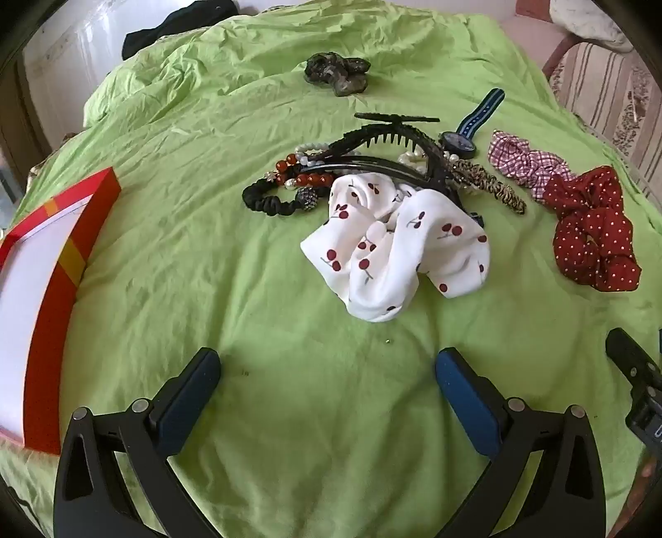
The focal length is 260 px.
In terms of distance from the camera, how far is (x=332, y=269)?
3.48 inches

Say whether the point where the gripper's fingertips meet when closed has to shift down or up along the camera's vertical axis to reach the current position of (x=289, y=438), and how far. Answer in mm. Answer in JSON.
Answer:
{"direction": "down", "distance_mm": 21}

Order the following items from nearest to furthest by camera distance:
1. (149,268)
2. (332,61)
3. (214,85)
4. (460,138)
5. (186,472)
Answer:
(186,472), (149,268), (460,138), (332,61), (214,85)

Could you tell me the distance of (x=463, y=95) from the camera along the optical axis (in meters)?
0.308

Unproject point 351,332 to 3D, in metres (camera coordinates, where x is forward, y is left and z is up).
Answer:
(0.102, -0.009, -0.022)

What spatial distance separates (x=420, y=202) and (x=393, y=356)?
59 mm

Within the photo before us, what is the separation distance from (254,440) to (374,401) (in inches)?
1.79

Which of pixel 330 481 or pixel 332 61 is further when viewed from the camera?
pixel 332 61

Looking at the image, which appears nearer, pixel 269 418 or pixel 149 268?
pixel 269 418

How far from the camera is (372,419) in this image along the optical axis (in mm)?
79

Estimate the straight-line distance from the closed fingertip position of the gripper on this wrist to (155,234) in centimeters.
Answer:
12.6

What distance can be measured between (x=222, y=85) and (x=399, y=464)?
1.744 ft

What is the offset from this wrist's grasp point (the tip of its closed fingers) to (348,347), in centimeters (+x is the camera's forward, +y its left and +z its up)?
(-3.3, -0.8, 0.7)

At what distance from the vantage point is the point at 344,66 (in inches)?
10.26

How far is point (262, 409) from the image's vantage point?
0.081 m

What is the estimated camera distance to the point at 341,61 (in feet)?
0.848

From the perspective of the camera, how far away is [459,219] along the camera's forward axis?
78mm

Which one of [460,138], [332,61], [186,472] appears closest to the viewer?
[186,472]

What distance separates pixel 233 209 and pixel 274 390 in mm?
108

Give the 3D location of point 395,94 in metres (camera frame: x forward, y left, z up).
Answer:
(0.298, -0.098, 0.271)

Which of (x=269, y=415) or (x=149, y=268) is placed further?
(x=149, y=268)

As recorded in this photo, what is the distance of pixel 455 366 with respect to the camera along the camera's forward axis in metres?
0.079

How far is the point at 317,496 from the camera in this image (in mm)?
61

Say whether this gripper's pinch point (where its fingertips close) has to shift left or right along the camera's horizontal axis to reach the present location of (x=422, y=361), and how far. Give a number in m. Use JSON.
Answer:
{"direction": "right", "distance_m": 0.037}

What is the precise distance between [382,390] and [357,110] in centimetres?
28.2

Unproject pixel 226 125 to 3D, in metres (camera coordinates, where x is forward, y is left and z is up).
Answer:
(0.224, 0.111, 0.164)

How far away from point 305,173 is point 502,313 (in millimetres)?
133
